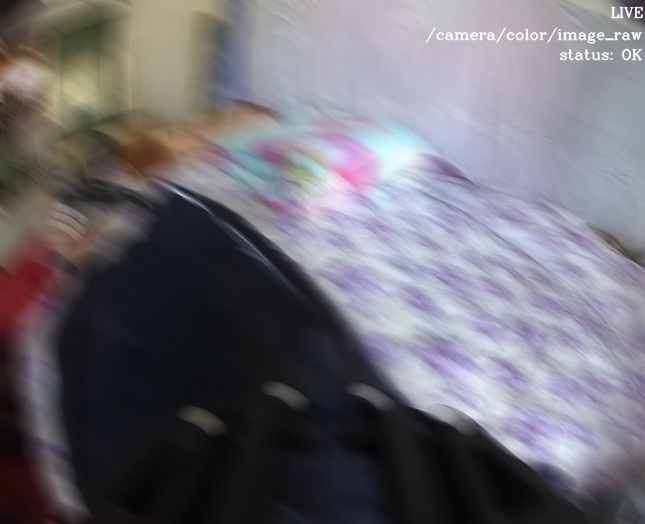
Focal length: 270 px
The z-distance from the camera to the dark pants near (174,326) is 0.253 m.
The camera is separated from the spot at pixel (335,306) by 0.331 m.
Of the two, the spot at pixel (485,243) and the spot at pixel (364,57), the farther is the spot at pixel (364,57).
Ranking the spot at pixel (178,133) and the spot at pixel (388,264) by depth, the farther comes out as the spot at pixel (178,133).
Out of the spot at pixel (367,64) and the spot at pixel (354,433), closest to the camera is the spot at pixel (354,433).
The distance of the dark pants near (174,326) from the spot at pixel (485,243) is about 0.521 m.
